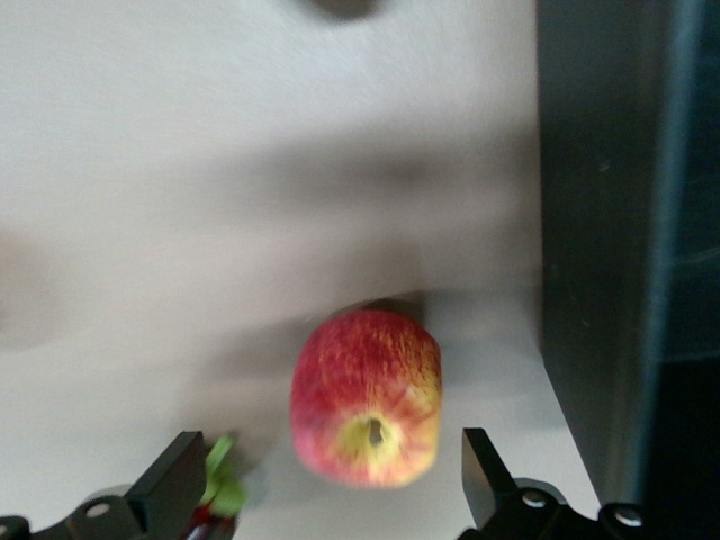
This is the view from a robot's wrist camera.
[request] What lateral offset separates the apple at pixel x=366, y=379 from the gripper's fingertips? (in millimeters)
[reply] Right: 11 mm.
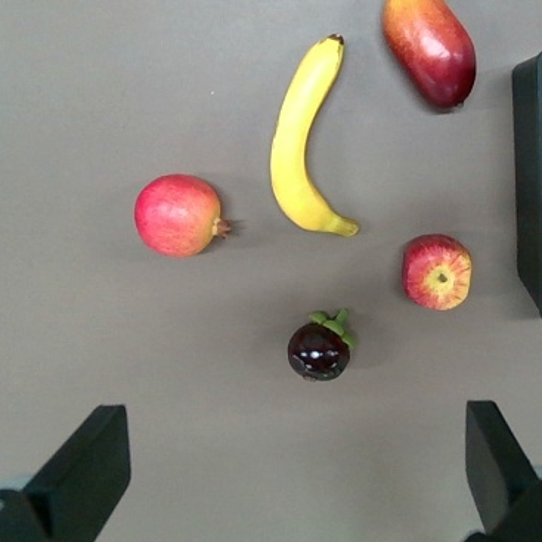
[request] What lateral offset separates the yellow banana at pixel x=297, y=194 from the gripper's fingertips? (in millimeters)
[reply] Left: 27 mm.
